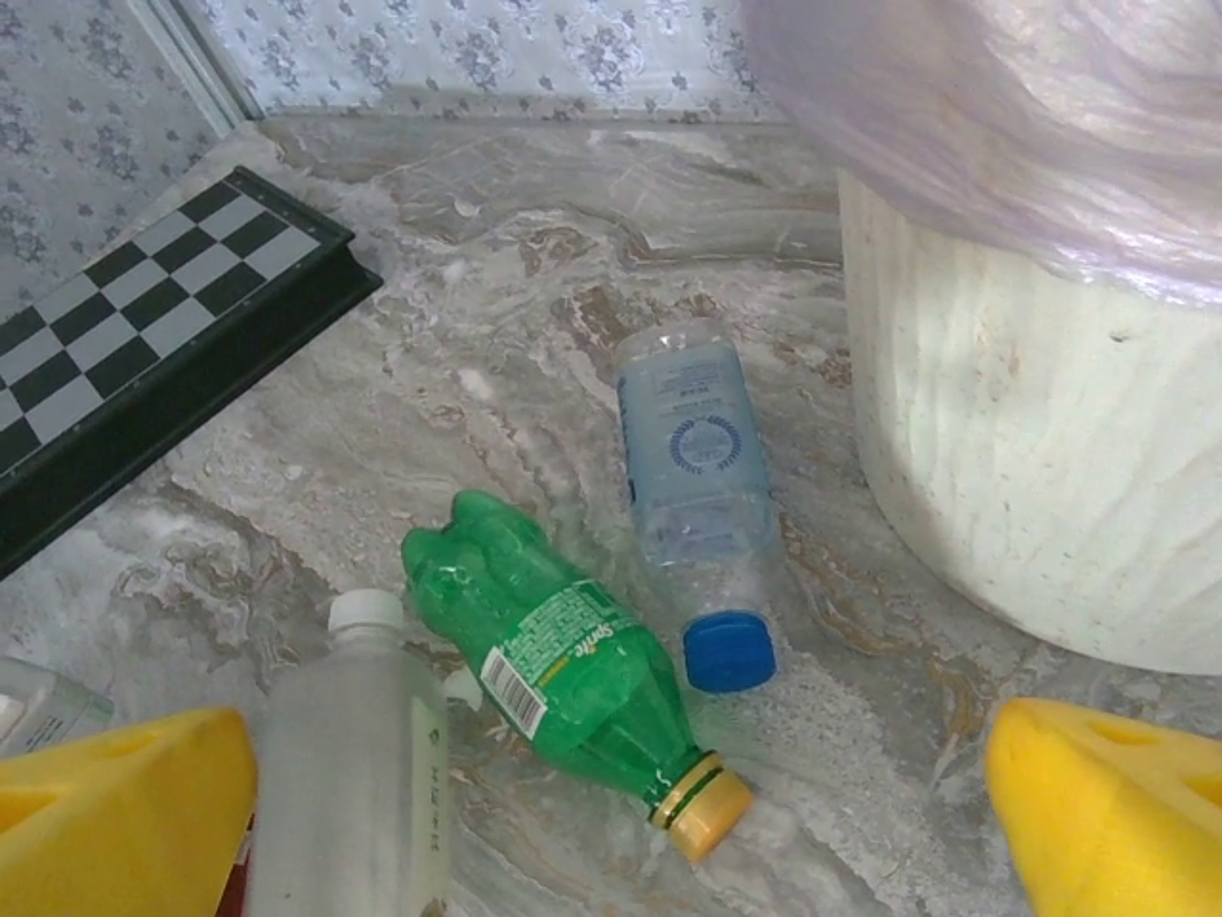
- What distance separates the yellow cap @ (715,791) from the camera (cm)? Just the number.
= 24.0
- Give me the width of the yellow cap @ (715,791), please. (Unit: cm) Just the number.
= 2.9
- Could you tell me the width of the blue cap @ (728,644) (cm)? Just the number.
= 3.1
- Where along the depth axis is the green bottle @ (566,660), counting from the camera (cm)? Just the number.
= 25.3
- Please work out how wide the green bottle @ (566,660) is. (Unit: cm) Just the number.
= 5.5
